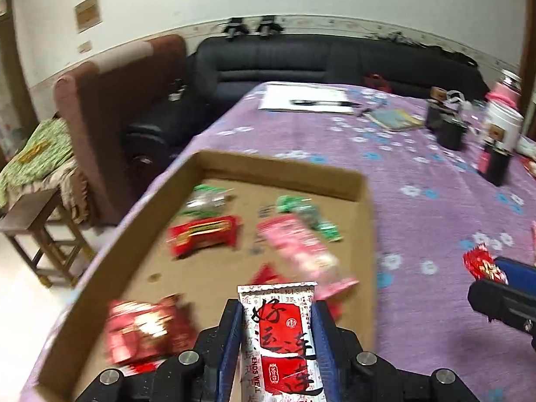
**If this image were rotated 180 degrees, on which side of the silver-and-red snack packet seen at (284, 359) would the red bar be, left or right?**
right

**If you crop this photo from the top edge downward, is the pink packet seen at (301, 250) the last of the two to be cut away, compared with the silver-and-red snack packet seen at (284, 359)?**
no

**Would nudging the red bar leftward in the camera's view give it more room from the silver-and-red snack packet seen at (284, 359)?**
yes

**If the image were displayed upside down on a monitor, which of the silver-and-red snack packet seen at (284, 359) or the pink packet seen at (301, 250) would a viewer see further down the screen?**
the pink packet

